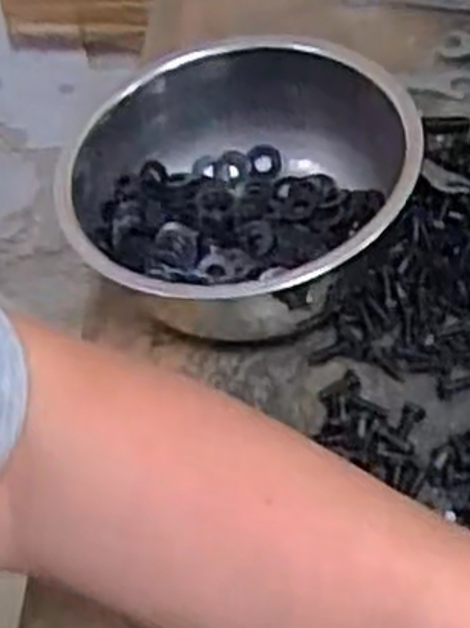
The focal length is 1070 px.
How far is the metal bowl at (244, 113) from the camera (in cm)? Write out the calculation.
Edge pixels: (58, 171), (420, 171)
True size ≈ 17.5 cm
Size in pixels = 420 - 58 = 362 px
Depth = focal length · true size / size in pixels = 1070 · 17.5 / 362 = 51.7 cm
